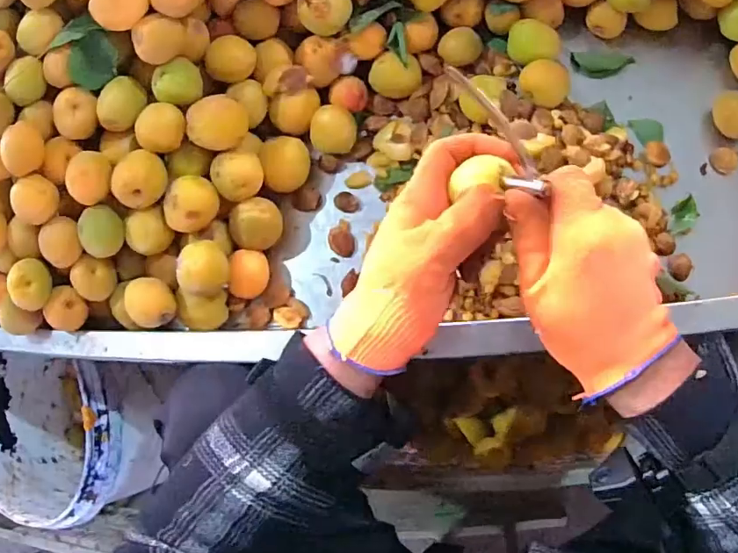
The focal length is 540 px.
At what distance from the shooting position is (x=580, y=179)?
0.900 ft

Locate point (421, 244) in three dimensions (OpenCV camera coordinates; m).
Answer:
(0.028, -0.017, 0.283)

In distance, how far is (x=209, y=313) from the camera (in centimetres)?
46.5

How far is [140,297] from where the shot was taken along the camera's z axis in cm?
42.7

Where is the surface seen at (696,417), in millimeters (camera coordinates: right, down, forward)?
(183, 86, 259)

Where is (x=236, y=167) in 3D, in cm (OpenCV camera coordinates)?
(-11.1, -8.8, 43.1)

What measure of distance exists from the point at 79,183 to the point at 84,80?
9.3 centimetres

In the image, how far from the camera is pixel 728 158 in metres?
0.40

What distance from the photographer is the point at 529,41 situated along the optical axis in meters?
0.44

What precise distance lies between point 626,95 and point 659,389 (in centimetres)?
31.7

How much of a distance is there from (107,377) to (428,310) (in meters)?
0.48

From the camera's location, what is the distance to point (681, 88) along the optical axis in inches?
17.66

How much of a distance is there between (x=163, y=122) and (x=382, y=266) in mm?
245

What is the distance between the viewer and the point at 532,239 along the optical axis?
0.28 meters

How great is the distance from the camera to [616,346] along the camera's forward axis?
0.895ft

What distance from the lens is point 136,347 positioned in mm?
448
